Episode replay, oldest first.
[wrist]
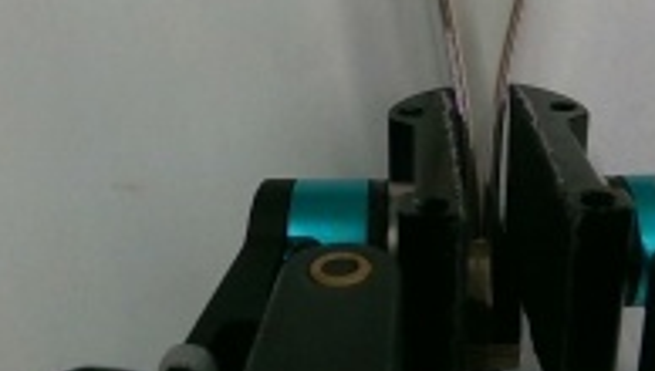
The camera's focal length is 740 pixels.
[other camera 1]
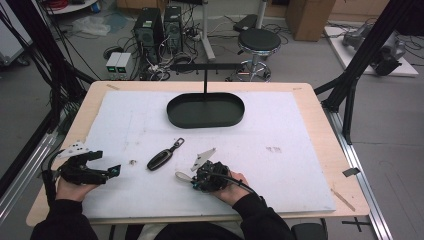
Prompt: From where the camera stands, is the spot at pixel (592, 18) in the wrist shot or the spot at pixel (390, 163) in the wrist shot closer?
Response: spot at pixel (390, 163) in the wrist shot

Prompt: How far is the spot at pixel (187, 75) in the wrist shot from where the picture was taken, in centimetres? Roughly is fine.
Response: 12

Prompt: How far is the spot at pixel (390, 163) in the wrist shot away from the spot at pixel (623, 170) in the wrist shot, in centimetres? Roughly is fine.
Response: 4

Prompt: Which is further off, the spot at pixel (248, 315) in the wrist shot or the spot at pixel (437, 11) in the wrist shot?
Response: spot at pixel (437, 11) in the wrist shot

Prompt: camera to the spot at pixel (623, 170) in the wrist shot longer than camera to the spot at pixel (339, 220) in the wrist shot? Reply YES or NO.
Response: YES

